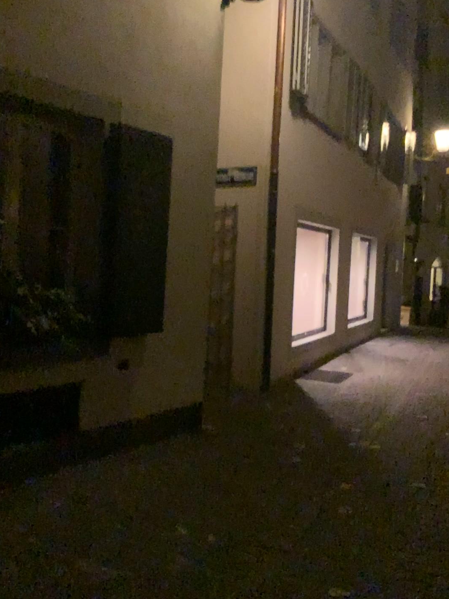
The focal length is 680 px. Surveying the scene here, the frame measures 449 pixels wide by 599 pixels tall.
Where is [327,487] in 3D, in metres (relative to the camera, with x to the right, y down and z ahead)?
(0.69, 1.26, 4.65)

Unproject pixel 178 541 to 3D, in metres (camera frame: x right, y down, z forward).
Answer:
(-0.25, 1.30, 3.74)

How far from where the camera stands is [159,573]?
11.1ft

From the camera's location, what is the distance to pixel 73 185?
476 centimetres

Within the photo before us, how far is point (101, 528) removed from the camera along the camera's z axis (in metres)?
3.78

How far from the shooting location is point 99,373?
493 cm

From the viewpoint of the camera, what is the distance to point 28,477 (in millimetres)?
4368

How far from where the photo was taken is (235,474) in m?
4.78

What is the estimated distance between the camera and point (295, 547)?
3771 millimetres

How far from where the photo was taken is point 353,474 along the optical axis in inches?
192

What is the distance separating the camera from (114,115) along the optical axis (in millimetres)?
4860

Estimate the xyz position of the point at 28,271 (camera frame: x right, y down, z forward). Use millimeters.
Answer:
(-1213, -177, 4218)
